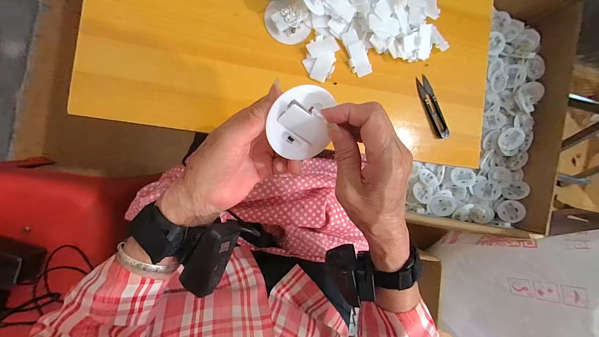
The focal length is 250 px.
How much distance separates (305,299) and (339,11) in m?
0.415

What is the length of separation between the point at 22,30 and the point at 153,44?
70.8 centimetres

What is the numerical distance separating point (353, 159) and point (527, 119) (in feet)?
2.634

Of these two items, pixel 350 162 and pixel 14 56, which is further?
pixel 14 56

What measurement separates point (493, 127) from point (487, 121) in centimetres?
2.6

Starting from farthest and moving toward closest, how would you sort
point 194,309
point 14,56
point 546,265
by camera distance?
point 14,56 → point 546,265 → point 194,309

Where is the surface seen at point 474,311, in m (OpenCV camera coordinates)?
(0.479, 0.392, 0.689)

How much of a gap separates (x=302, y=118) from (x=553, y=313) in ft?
2.603

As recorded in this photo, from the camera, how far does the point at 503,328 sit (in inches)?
25.36

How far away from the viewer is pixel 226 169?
21.1 cm

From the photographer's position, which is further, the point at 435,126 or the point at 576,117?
the point at 576,117

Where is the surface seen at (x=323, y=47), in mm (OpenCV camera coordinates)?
(35, -175, 364)

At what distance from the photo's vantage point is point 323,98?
21.6 cm

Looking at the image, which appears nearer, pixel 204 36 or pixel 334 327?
pixel 204 36

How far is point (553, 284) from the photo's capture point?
59.0 centimetres

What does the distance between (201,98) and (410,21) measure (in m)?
0.328

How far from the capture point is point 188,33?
339 mm

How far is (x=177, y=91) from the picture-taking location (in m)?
0.337

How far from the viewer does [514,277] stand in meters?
0.650

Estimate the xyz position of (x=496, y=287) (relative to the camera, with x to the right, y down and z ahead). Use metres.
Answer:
(0.526, 0.317, 0.673)

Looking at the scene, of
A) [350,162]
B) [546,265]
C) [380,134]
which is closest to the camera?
[380,134]

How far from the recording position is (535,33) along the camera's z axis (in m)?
0.737

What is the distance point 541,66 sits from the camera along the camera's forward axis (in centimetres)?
72.9
